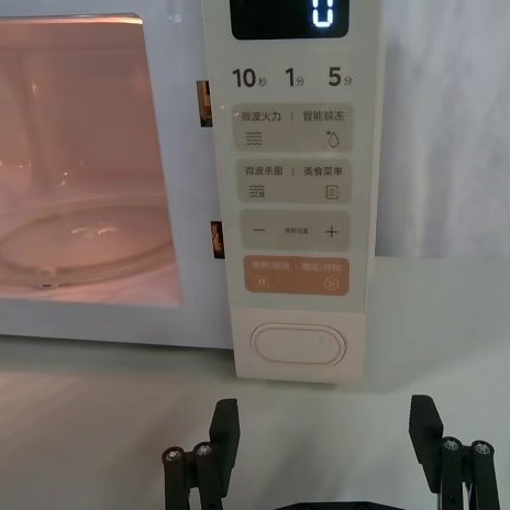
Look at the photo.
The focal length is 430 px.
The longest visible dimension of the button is 2.2 inches.
